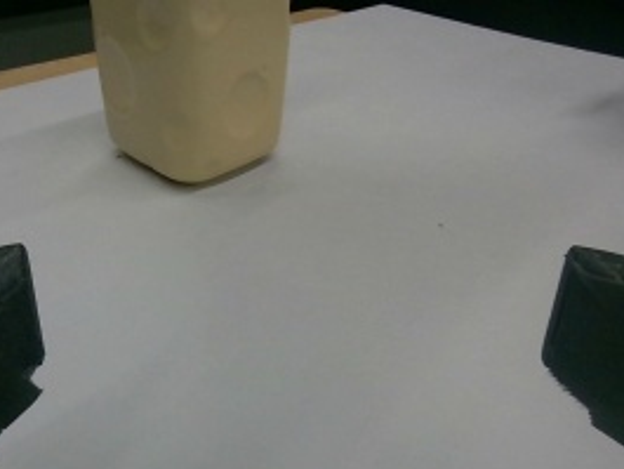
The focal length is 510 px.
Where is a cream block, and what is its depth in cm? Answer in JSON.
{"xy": [191, 53], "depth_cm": 22.8}
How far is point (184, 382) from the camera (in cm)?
18.1
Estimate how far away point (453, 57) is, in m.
0.497
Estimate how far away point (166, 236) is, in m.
0.247
